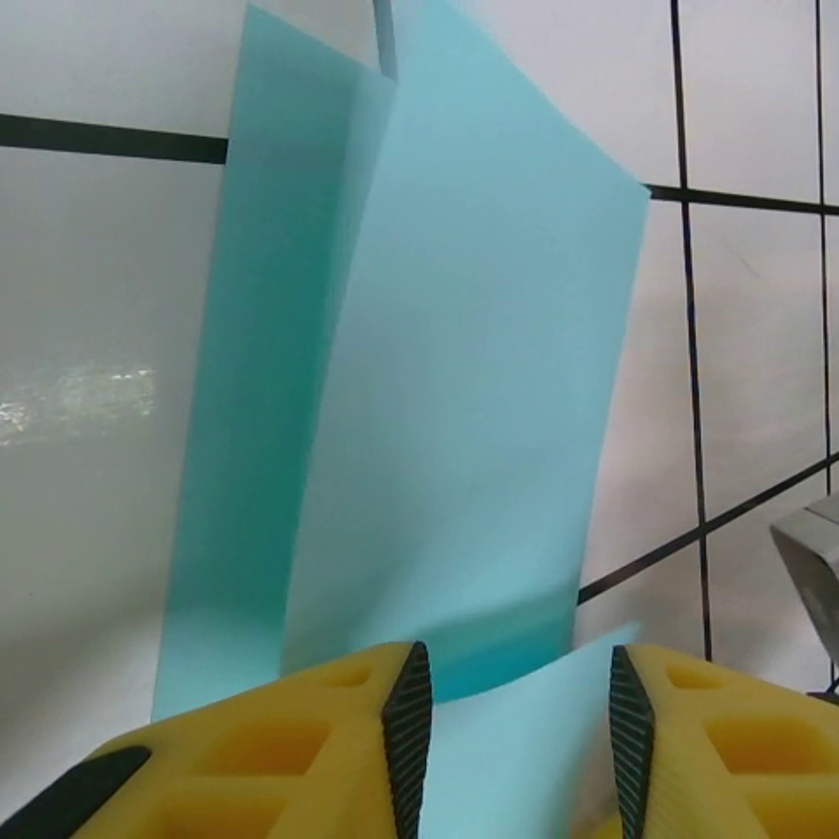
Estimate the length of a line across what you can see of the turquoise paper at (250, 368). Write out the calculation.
Physical size ~ 2.0 cm
Opposite edges: (199, 361), (322, 379)
Apparent size = sqrt((322 - 199)**2 + (379 - 361)**2) = 124 px
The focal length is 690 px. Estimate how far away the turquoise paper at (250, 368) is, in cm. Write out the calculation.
Depth = focal length * physical size / apparent size = 690 * 2.0 / 124 = 11.1 cm
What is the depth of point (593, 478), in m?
0.17
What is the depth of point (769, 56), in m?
0.23
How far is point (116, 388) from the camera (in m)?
0.10
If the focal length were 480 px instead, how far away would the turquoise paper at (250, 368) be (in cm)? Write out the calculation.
Depth = focal length * physical size / apparent size = 480 * 2.0 / 124 = 7.7 cm
